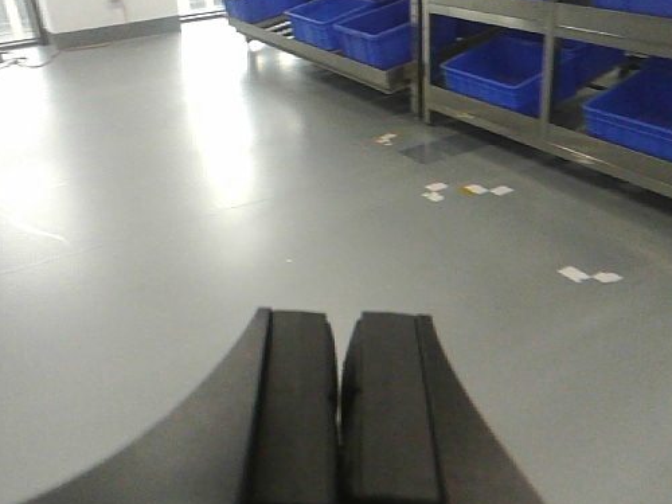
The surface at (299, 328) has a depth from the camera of 0.12m.
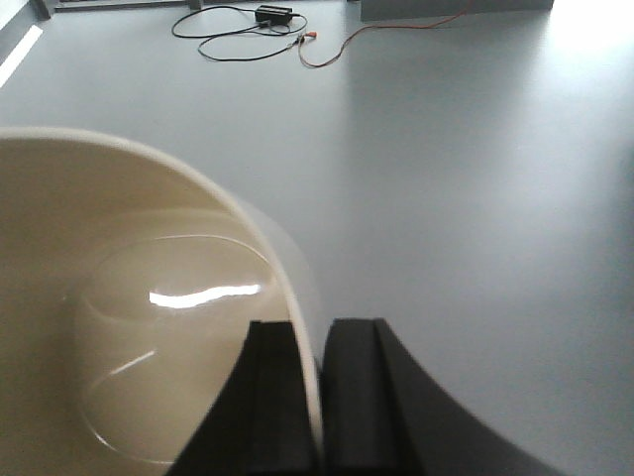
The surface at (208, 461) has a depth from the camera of 0.07m.
